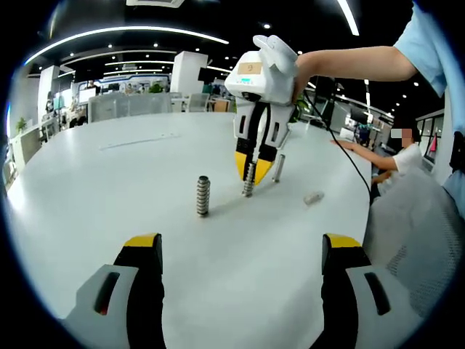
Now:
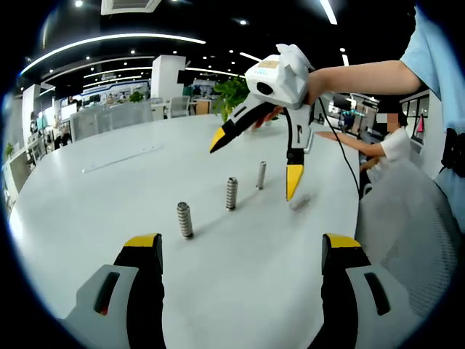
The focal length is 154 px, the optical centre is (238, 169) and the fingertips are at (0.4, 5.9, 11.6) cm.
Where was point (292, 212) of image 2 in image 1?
[305, 206]
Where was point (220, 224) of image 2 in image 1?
[234, 208]
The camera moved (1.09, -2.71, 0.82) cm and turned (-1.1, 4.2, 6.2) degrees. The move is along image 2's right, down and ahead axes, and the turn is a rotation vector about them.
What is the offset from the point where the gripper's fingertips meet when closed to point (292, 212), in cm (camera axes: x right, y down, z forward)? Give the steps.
Same point in image 1: (305, 206)
Lens distortion: small
Corrected for the turn = (305, 206) rotated by (1.1, -4.2, -6.2) degrees = (295, 195)
Parallax in y = 195 - 212 = -17 px
Pixels from centre = 195 - 169 = 26 px
Depth = (focal length * move down - pixels from centre * move ahead) / parallax = (154 * (-2.71) - 26 * 0.82) / (-17) = (-417.34 - 21.32) / (-17) = -438.66 / (-17) = 25.8 cm
Right of the camera ≈ 9.7 cm
Down from the camera ≈ 7.6 cm
Offset = (right, down, depth) - fingertips = (9.7, 7.6, 25.8) - (0.4, 5.9, 11.6) = (9.3, 1.7, 14.2) cm
Is that point where the fingertips would close? no
